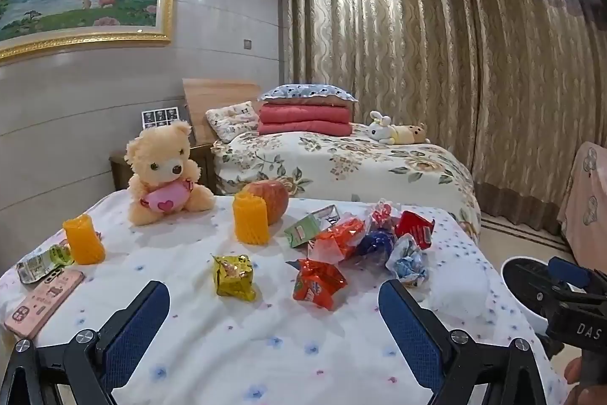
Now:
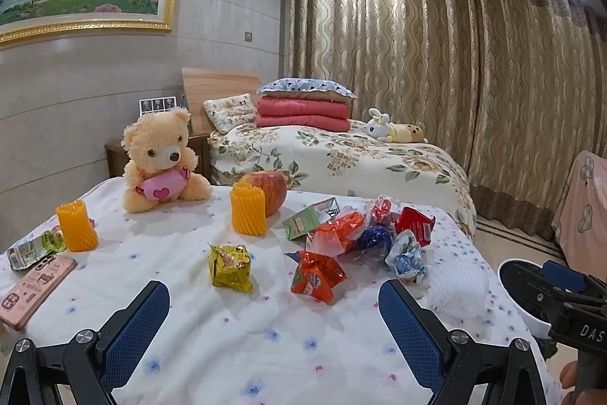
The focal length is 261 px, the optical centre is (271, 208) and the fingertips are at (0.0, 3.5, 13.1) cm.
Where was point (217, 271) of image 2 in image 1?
[220, 281]
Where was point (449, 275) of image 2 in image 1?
[450, 276]
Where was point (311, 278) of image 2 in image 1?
[312, 285]
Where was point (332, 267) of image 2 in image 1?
[332, 274]
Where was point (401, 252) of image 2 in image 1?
[402, 256]
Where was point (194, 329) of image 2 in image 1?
[199, 337]
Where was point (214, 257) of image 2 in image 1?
[217, 267]
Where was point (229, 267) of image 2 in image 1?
[231, 276]
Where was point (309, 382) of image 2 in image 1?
[310, 386]
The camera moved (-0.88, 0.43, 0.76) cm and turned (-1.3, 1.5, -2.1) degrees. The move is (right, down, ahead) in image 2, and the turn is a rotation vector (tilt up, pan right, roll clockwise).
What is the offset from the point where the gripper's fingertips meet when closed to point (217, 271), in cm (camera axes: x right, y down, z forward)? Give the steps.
Same point in image 1: (220, 281)
Lens distortion: small
With the camera's turn undone = (220, 281) rotated by (1.3, -1.5, 2.1) degrees = (211, 273)
Shift in x = 211 − 217 = -6 px, too small to triangulate
Estimated depth ≈ 27.6 cm
Right of the camera ≈ -6.0 cm
Down from the camera ≈ 6.9 cm
From the fingertips = (right, down, depth) − fingertips = (-6.0, 6.9, 27.6) − (0.0, 3.5, 13.1) = (-6.0, 3.4, 14.5) cm
Would closing now pinch that exact spot? no
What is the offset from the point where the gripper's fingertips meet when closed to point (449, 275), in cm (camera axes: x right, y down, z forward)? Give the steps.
Same point in image 1: (450, 276)
Lens distortion: too large to triangulate
Estimated depth ≈ 25.0 cm
Right of the camera ≈ 21.2 cm
Down from the camera ≈ 7.9 cm
From the fingertips = (right, down, depth) − fingertips = (21.2, 7.9, 25.0) − (0.0, 3.5, 13.1) = (21.2, 4.4, 11.9) cm
Would closing now pinch that exact spot? no
